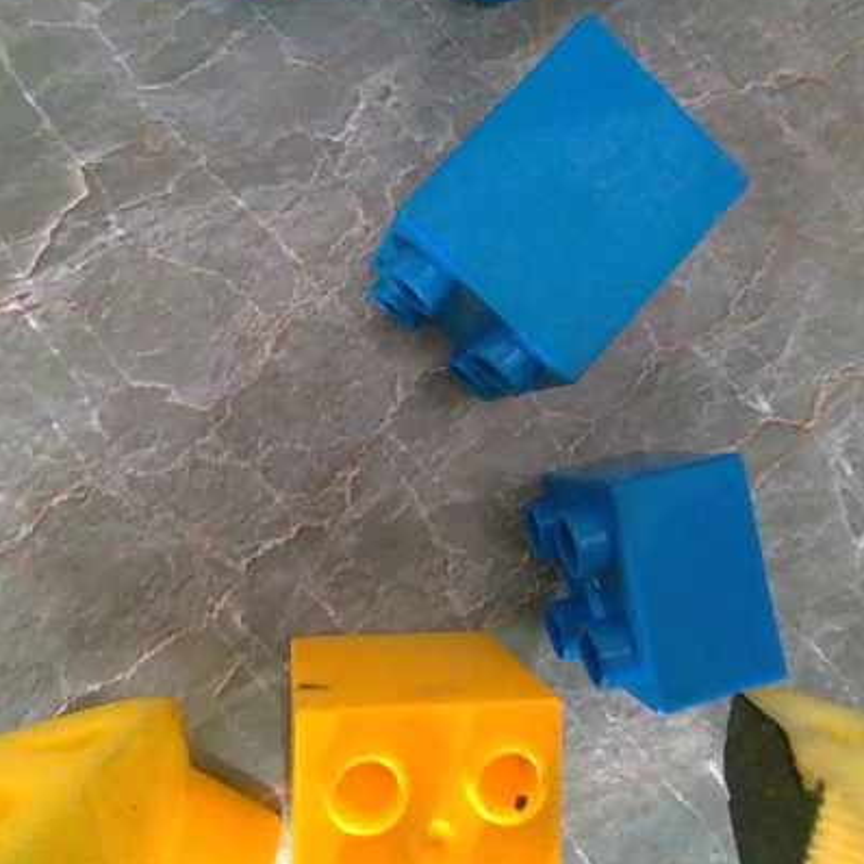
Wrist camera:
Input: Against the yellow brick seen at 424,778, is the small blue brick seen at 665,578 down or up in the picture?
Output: up
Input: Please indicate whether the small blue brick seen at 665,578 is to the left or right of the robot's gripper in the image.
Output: right
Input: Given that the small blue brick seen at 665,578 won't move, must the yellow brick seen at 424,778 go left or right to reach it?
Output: right
